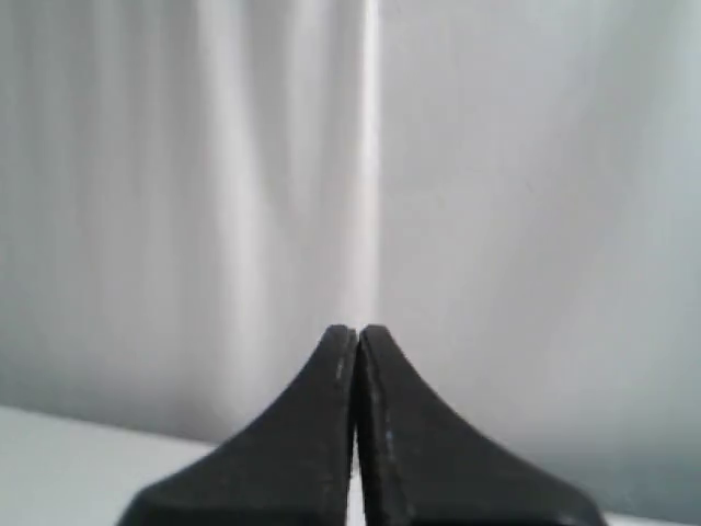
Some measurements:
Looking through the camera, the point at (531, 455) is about 743 millimeters away.
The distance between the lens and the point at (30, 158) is 890 millimeters.
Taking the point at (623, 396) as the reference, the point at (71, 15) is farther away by 106 millimeters.
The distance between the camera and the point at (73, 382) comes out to 972 millimeters.
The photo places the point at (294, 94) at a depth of 735 millimeters.
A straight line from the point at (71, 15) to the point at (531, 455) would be 898 millimeters long.
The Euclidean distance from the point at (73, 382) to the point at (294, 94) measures 659 millimeters.
